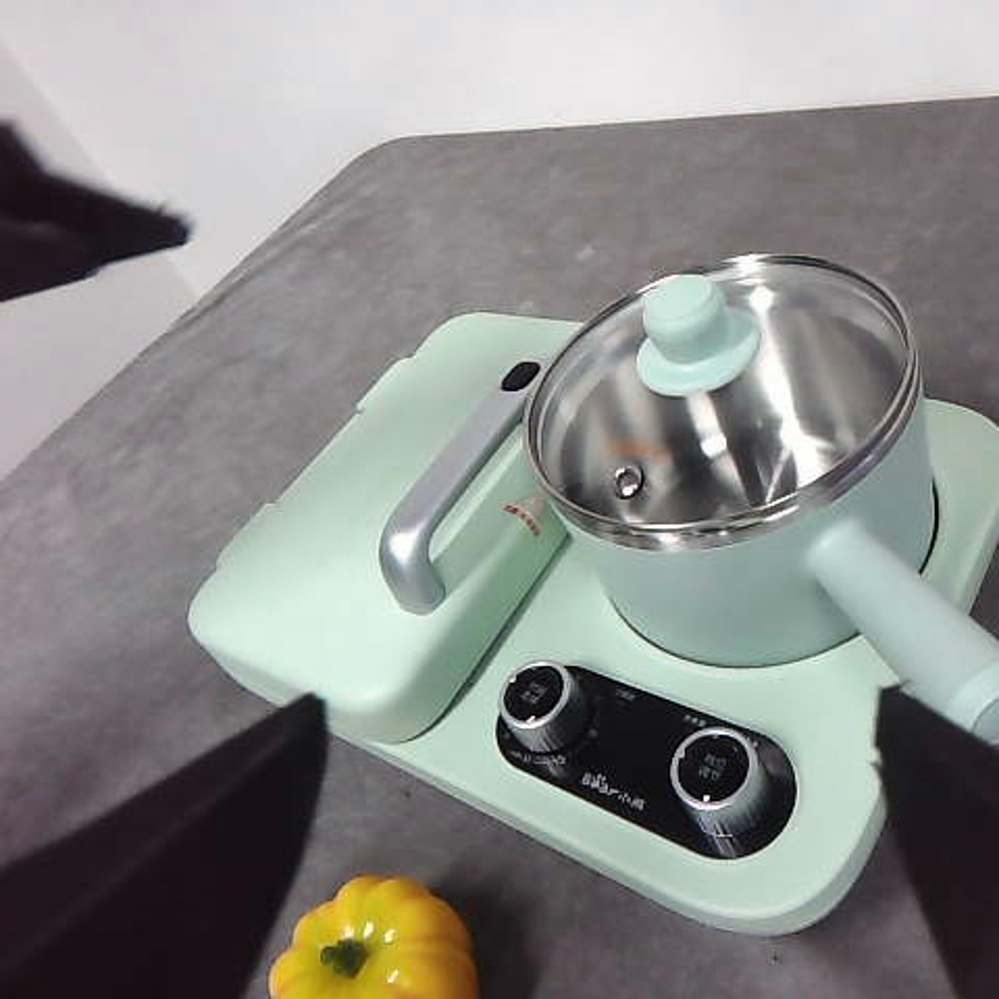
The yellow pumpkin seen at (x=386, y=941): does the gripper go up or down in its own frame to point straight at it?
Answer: down
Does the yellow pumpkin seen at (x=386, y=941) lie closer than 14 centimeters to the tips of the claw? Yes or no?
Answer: no
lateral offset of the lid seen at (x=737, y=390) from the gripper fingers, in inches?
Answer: right: 2.0 inches
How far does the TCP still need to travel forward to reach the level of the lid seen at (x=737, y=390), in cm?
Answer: 23.5 centimeters
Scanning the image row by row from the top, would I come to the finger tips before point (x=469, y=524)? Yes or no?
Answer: no
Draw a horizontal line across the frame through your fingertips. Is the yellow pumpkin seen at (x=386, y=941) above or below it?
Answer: below
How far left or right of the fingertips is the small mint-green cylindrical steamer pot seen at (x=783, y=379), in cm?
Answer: right: 6.9 centimeters
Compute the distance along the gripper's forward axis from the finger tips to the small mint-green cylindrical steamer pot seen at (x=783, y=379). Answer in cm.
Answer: 24.2 centimeters
